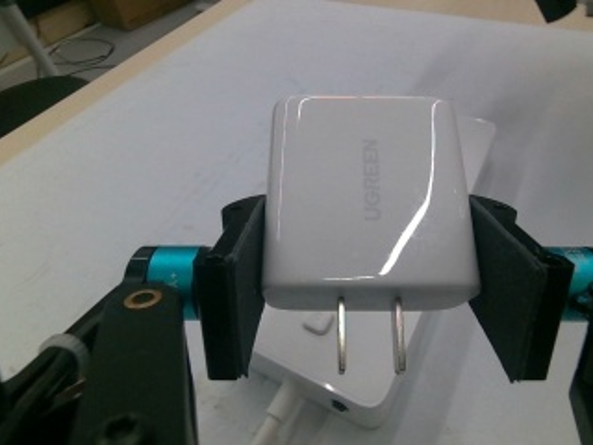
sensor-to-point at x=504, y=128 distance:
0.314 metres.
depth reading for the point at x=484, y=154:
0.256 metres.
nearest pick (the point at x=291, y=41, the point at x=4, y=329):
The point at x=4, y=329.
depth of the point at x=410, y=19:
0.469 metres.
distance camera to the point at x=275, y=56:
0.450 metres.
